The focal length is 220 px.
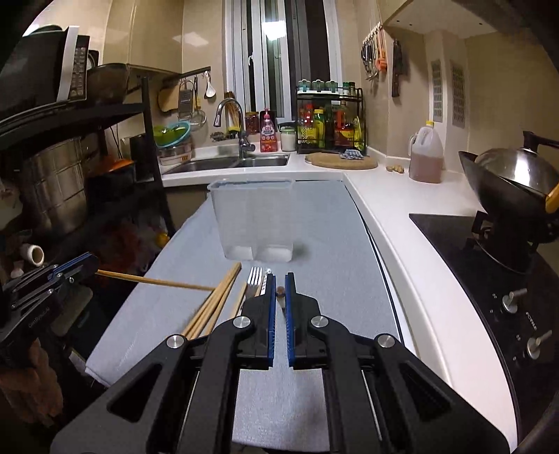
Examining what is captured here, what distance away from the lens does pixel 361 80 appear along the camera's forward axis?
1.024 meters

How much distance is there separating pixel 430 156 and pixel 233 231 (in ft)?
2.479

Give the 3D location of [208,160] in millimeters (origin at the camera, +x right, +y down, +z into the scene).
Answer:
(-457, -436, 1277)

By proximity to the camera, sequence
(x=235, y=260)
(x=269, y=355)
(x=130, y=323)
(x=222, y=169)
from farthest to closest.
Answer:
(x=222, y=169) > (x=235, y=260) > (x=130, y=323) > (x=269, y=355)

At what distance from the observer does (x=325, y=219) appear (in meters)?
0.552

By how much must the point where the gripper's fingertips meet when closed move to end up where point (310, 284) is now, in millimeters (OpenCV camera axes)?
(52, 59, 225)

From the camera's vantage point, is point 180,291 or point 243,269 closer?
point 180,291

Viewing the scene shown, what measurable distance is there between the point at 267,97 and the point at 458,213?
1316 millimetres

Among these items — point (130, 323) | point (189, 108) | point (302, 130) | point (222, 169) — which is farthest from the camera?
point (189, 108)

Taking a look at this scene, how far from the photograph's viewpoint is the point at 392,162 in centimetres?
83.5

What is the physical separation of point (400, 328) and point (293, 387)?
0.170 metres

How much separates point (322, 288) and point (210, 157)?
126.8 cm

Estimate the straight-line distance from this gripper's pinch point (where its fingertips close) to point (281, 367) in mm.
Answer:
166

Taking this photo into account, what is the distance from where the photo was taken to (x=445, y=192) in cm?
59.2

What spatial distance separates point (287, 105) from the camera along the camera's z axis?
1.264 metres

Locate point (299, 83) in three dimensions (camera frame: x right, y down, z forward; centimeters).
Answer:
(11.2, -82.7, 102.0)

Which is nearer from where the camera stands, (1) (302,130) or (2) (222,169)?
(2) (222,169)

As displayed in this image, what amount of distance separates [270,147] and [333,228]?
3.044 ft

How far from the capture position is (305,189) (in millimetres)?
748

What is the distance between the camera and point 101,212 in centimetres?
59.2

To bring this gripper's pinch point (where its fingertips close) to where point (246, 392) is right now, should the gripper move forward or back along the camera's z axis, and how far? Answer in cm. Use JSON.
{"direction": "forward", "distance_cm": 6.5}

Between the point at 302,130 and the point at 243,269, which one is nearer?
the point at 243,269

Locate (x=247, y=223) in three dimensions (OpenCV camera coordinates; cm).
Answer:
(-5.9, -0.9, 39.0)

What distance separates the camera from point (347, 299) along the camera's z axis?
317mm

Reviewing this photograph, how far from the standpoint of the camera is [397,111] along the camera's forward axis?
72.3 centimetres

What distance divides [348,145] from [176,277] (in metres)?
1.095

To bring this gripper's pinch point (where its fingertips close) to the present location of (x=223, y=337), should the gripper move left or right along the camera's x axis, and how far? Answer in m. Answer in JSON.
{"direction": "left", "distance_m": 0.022}
